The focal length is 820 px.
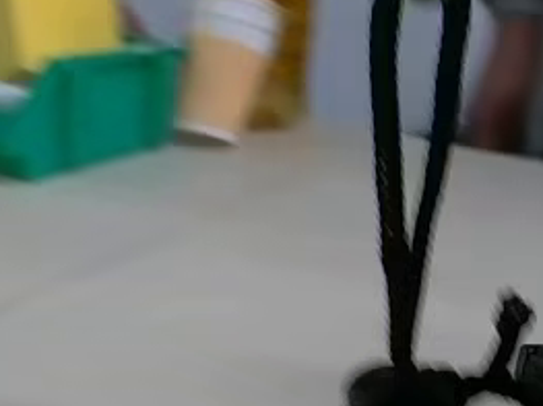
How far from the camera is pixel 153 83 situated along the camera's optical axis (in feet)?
1.88

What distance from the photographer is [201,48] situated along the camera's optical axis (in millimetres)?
595

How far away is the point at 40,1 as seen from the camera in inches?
21.27

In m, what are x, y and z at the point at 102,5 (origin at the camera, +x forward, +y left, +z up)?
(0.592, 0.121, 0.140)

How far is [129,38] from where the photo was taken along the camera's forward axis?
0.61 m

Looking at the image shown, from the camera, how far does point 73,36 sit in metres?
0.56

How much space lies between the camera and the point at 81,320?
1.033ft

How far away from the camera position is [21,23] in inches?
20.67

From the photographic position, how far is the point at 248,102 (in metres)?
0.62

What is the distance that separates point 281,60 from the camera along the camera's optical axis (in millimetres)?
690
